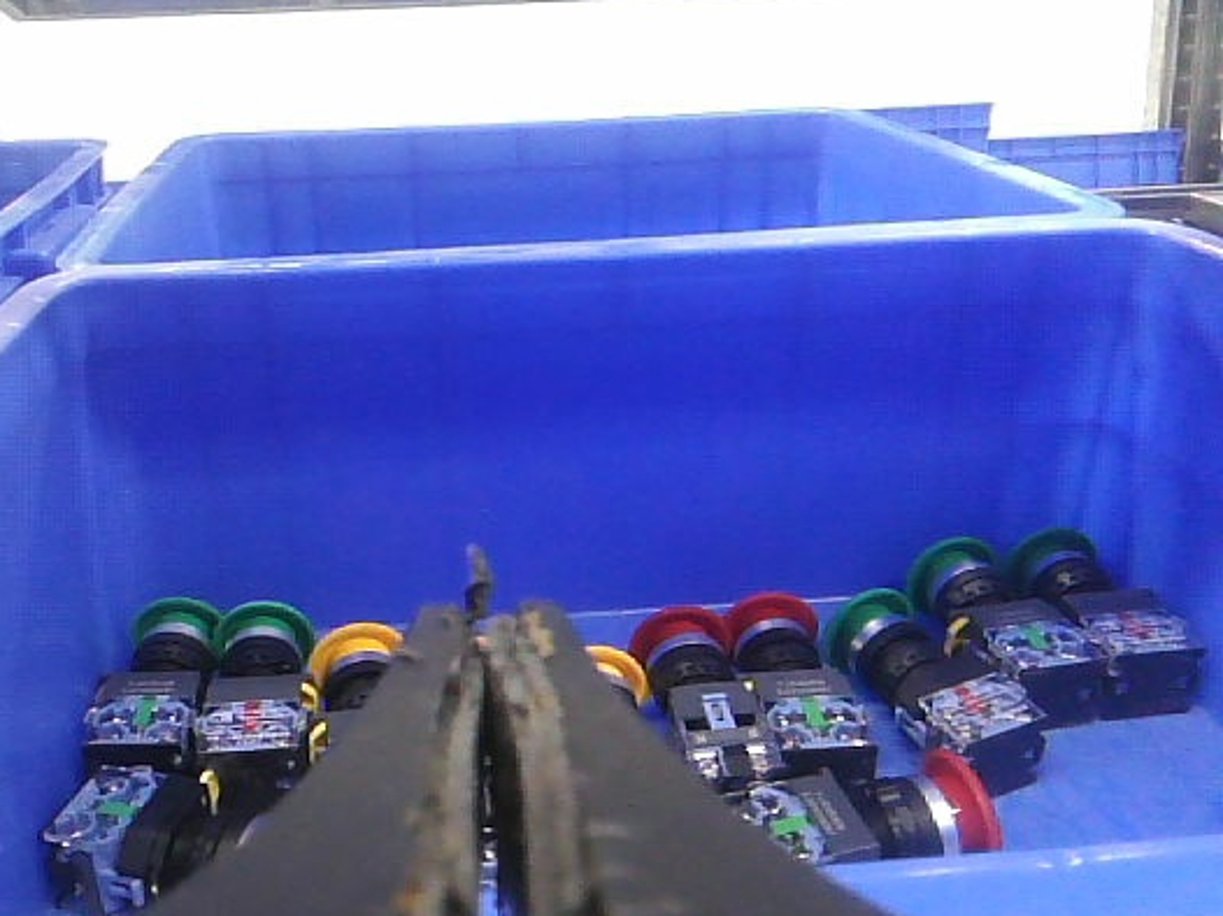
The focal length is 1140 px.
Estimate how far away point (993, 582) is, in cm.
44.0
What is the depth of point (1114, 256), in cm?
43.2
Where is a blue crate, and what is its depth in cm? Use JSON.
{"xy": [761, 170], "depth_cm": 74.1}
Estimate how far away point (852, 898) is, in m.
0.07
